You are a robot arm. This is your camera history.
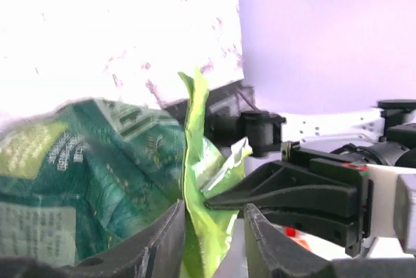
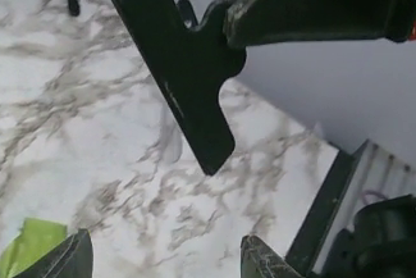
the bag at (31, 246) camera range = 29.6 centimetres
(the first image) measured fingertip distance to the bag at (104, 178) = 9.5 centimetres
